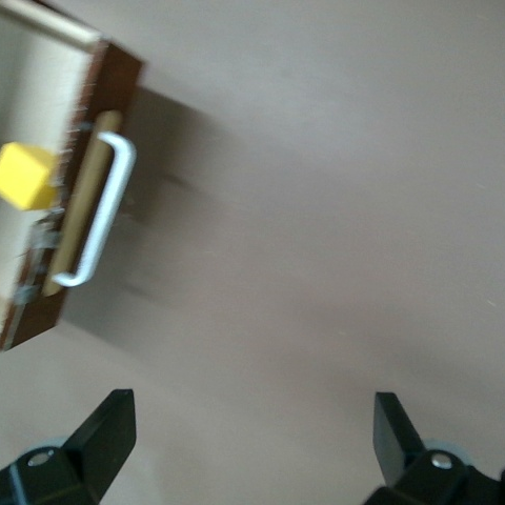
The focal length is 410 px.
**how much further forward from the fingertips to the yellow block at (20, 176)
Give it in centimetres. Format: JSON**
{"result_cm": 25.2}

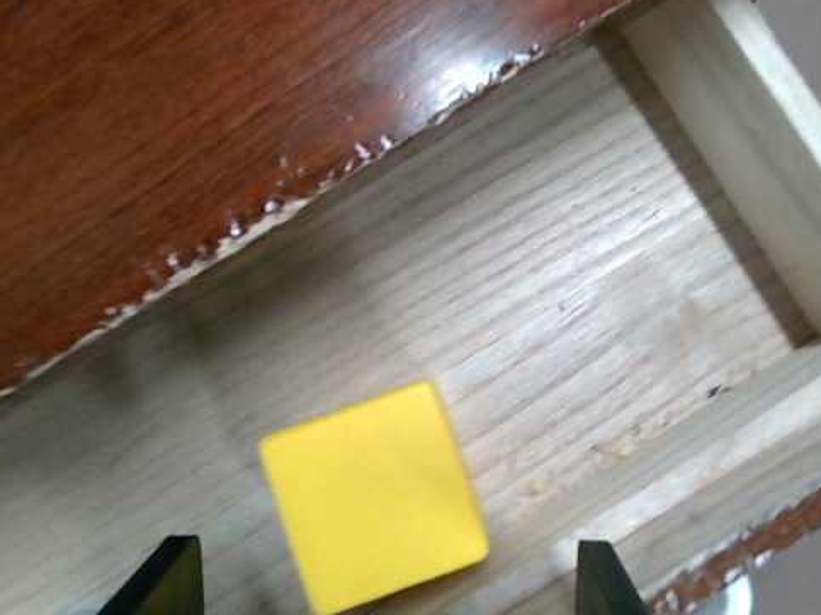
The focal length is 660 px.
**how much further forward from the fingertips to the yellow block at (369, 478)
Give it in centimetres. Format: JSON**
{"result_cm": 0.9}

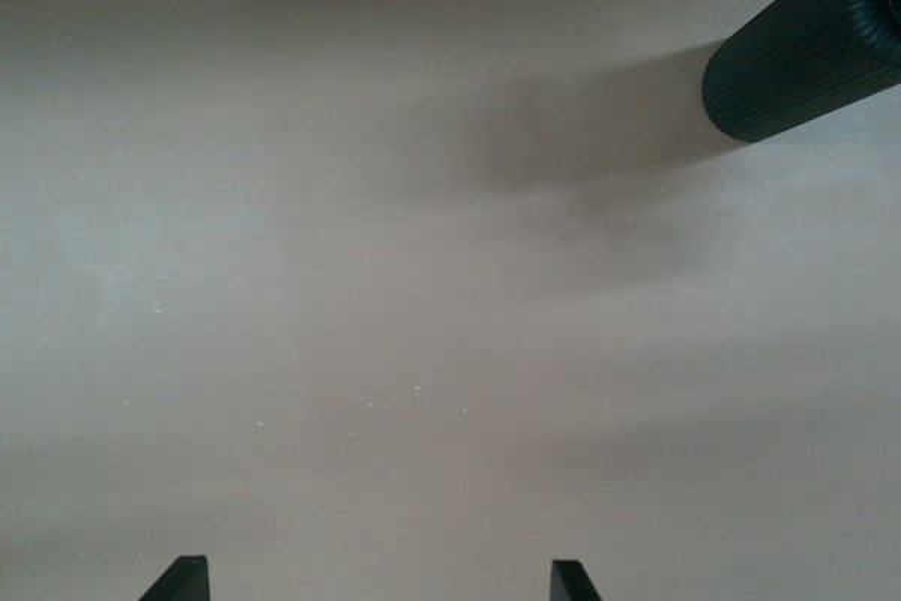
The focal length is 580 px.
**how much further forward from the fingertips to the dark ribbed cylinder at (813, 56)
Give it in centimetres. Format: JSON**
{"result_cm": 23.6}

